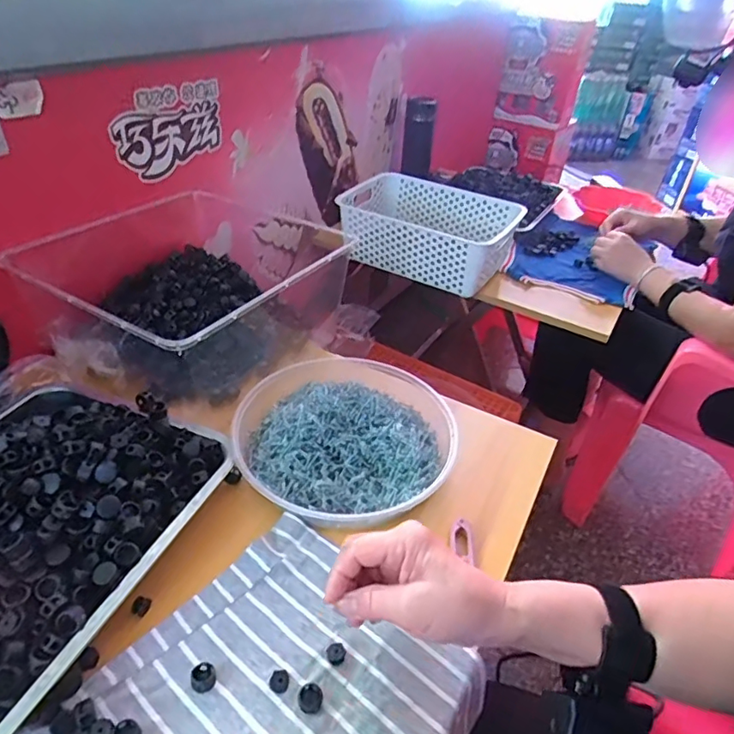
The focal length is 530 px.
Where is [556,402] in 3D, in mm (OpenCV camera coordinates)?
(427, 80, 1196)

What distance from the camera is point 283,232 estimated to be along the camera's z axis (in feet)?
3.29

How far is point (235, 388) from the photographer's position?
620 mm

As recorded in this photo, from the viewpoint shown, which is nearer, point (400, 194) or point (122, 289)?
point (122, 289)

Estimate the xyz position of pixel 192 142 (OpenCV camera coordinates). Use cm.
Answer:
(-24.6, -31.6, 74.6)

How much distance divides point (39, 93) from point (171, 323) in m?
0.27

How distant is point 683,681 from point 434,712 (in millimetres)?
169

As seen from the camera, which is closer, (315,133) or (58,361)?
(58,361)

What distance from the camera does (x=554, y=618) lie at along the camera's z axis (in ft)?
1.15

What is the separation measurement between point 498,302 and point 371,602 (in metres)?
0.67

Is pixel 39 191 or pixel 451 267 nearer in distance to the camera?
pixel 39 191

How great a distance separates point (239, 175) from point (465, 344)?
3.490 ft

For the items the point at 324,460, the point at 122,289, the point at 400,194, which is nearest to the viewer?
the point at 324,460

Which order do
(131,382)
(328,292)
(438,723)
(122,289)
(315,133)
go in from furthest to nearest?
(315,133) → (328,292) → (122,289) → (131,382) → (438,723)

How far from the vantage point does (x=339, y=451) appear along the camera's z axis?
52.5 cm

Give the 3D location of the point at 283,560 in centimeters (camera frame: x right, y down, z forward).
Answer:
(-7.1, 16.5, 45.3)

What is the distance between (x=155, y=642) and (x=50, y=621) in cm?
7.5

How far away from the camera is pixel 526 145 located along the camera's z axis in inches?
68.87

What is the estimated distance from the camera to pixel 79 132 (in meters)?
0.62

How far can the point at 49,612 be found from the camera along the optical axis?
0.37 m

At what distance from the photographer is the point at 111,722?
13.92 inches

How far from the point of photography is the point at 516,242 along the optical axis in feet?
3.48

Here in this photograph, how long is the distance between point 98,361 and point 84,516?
247mm
